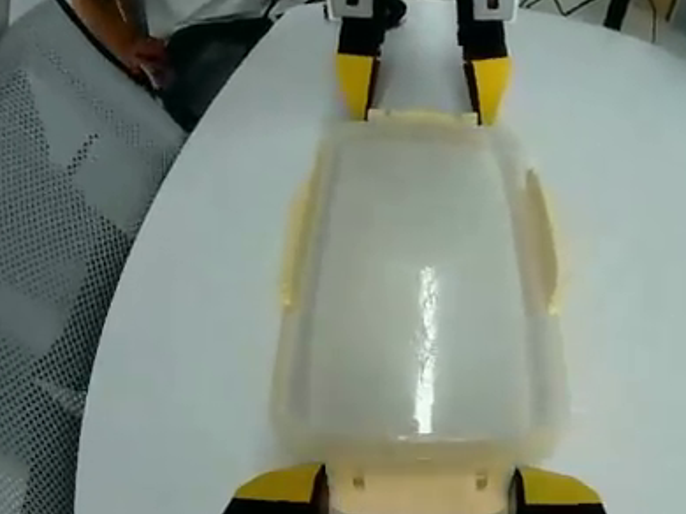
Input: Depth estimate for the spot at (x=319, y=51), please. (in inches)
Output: 11.4 in.
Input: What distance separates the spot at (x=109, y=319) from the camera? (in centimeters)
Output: 17.0 cm.
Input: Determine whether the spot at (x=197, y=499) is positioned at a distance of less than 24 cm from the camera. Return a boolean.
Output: True
